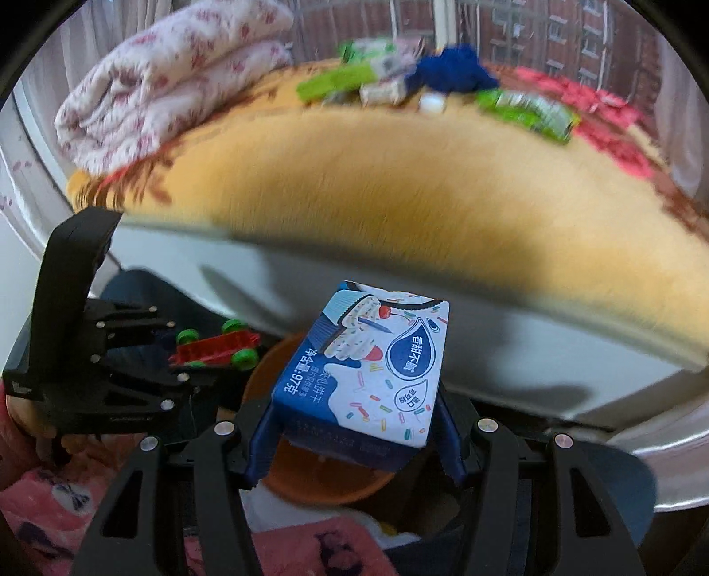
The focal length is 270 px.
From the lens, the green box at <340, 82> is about 27 cm away.
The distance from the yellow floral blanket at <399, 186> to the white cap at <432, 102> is 22 cm.
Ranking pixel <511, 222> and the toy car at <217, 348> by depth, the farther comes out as the toy car at <217, 348>.
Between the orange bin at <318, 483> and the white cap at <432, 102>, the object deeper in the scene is the orange bin.
